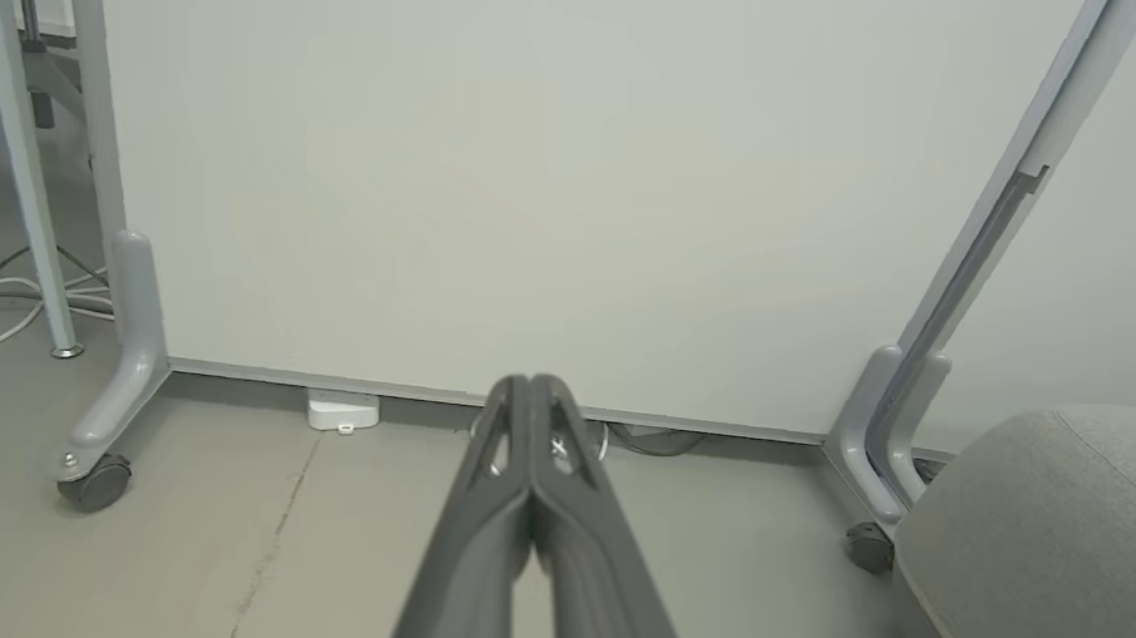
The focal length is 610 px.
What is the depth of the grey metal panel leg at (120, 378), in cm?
68.1
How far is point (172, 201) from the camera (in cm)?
66.3
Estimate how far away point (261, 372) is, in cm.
78.5
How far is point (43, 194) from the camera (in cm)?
77.5
